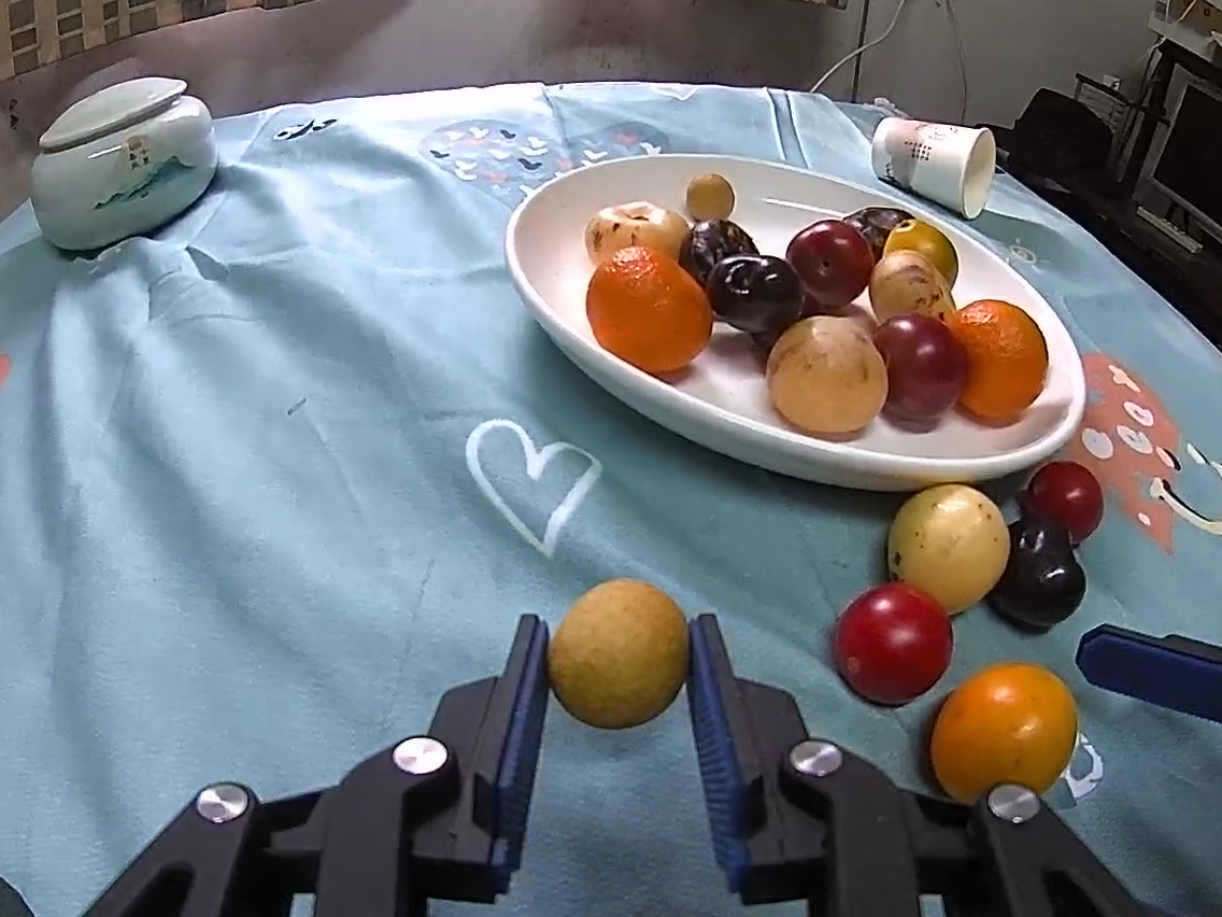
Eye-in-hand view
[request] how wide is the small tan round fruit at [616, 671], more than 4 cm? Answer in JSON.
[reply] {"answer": false}
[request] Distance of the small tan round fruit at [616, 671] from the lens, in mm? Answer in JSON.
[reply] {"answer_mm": 108}
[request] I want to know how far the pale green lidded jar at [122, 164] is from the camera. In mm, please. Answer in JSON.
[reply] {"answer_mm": 275}
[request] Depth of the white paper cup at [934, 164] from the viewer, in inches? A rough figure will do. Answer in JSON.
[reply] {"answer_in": 16}
